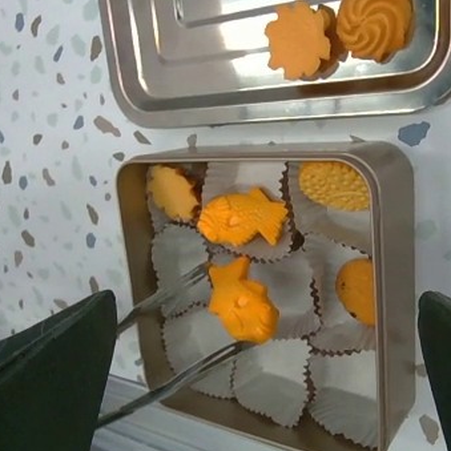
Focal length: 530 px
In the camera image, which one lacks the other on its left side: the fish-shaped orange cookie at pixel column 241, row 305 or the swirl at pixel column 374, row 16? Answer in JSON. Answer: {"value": "the fish-shaped orange cookie"}
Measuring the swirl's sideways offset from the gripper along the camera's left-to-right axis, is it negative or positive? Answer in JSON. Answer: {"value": "positive"}
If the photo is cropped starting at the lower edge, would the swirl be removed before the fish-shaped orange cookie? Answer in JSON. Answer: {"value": "no"}
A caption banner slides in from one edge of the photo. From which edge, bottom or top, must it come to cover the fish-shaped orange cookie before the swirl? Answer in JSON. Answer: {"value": "bottom"}
